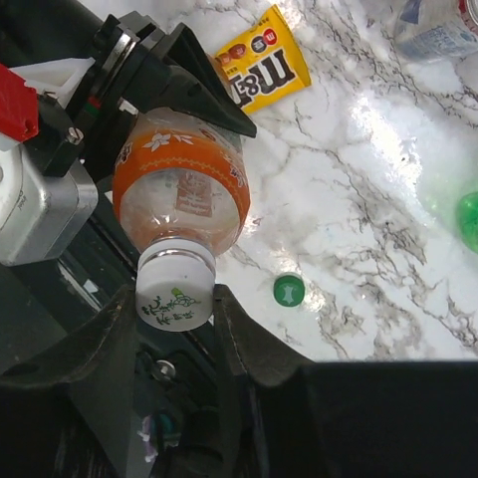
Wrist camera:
Pretend the robot grabs the white cap at (175, 271) and brings it to the yellow candy packet. Does the gripper carry it left or right in the frame?
Answer: Right.
Compared with the white cap at (175, 271), is the yellow candy packet down or up in the picture?
Answer: Up.
To reach where the yellow candy packet sits, must the white cap at (175, 271) move closer to the camera or farther from the camera?
Answer: Farther.
